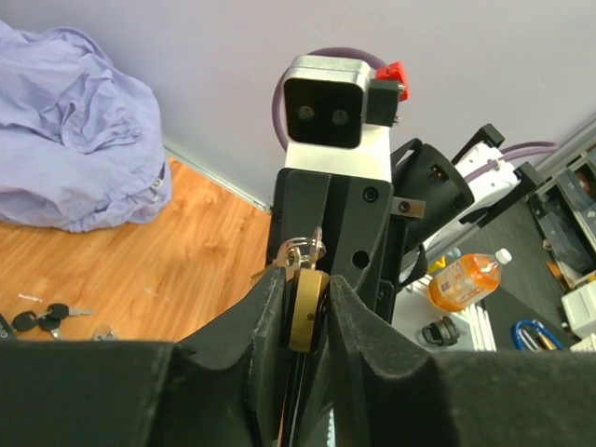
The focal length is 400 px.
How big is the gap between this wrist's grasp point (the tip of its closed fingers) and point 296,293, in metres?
0.013

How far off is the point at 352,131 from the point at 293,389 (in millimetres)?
132

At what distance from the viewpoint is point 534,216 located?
15.913 ft

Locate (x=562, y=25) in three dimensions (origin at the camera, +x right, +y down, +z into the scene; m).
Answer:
(0.410, -0.307, 0.611)

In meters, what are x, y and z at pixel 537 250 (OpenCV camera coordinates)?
(2.564, 0.294, 4.210)

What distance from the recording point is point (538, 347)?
1.136m

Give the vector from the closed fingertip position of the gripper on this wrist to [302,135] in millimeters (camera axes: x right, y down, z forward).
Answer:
(0, -68, 70)

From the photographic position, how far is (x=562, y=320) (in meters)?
3.437

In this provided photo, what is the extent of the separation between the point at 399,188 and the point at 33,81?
0.569 meters

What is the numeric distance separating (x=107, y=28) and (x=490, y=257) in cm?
91.9

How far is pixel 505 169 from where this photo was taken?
1.408 ft

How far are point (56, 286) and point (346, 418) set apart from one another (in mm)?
545

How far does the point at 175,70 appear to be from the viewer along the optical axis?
0.771 m

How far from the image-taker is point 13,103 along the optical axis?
576mm

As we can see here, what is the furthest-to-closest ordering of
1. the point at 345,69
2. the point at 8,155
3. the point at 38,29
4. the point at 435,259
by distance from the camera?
the point at 435,259
the point at 38,29
the point at 8,155
the point at 345,69

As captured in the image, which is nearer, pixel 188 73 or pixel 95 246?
pixel 95 246

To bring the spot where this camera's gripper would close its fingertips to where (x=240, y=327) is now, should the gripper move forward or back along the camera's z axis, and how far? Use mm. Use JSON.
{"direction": "back", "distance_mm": 60}

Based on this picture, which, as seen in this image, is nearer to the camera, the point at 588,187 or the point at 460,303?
the point at 460,303

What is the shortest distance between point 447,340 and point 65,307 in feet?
2.419

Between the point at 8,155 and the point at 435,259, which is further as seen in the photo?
the point at 435,259

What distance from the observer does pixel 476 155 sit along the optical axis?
436mm

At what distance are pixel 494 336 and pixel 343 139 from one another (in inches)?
40.65

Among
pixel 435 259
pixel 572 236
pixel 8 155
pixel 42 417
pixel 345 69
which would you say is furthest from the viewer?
pixel 572 236

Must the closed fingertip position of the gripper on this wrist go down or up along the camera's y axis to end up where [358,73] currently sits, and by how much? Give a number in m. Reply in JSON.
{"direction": "up", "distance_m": 0.093}

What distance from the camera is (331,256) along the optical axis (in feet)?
0.614

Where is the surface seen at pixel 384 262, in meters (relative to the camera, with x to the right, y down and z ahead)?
(0.046, 0.021, 0.214)

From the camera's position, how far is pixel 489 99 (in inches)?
27.47
